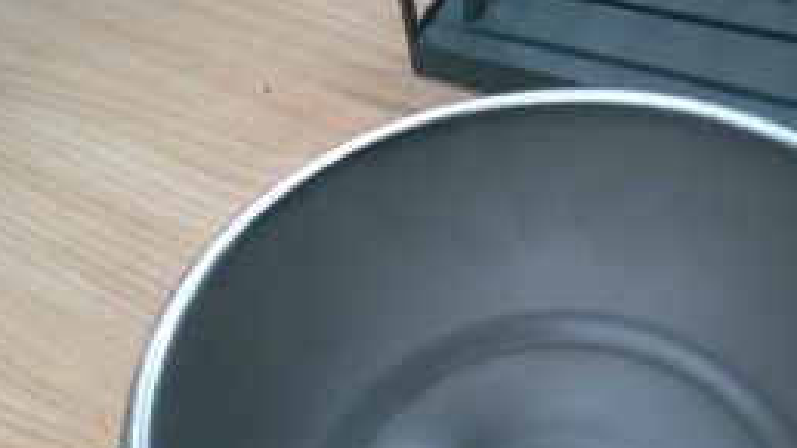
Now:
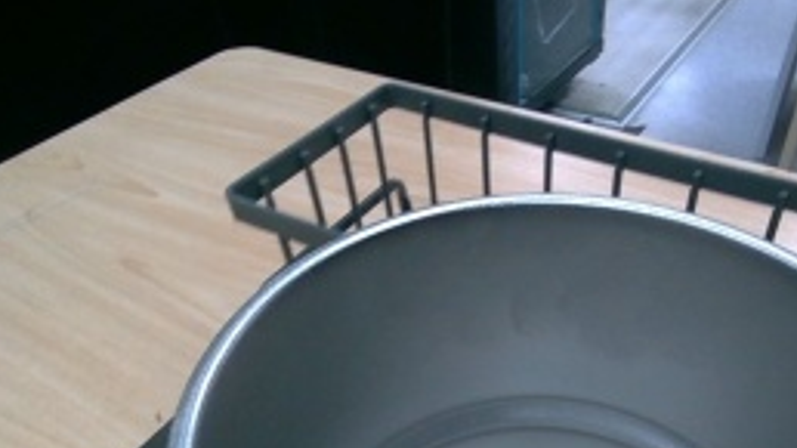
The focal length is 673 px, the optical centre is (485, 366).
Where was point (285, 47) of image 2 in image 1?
out of view
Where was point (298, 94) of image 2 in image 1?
out of view
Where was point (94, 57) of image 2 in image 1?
out of view
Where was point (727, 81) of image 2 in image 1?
out of view
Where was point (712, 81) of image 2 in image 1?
out of view
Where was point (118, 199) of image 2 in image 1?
out of view
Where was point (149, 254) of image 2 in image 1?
out of view
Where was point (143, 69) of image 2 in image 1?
out of view
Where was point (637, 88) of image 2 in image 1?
out of view
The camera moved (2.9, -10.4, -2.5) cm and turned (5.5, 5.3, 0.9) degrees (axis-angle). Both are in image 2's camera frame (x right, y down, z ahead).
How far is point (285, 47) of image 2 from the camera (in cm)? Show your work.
In image 1: out of view, so can't triangulate
Depth by eye ≈ 143.6 cm
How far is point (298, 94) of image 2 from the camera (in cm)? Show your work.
In image 1: out of view, so can't triangulate
Depth by eye ≈ 49.4 cm
